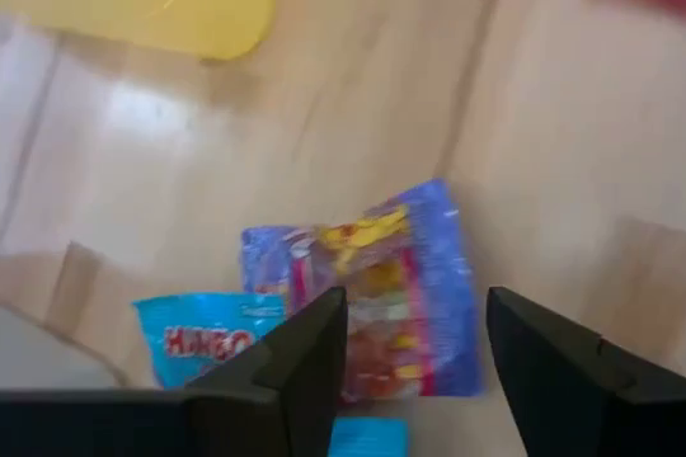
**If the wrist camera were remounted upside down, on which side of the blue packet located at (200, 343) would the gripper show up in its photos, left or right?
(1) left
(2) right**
1

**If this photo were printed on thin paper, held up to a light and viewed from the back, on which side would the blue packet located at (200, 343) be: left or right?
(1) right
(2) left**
1

